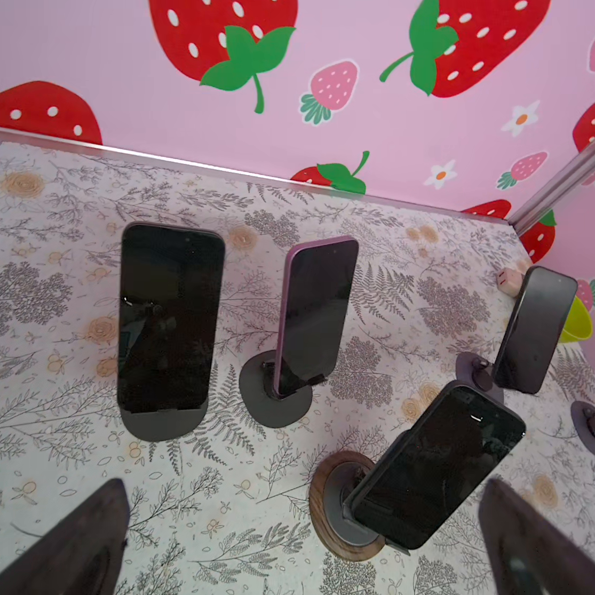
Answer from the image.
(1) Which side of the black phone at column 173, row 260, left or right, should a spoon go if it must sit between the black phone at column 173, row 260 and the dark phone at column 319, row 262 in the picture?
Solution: right
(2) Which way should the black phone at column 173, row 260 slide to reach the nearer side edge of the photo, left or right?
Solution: left
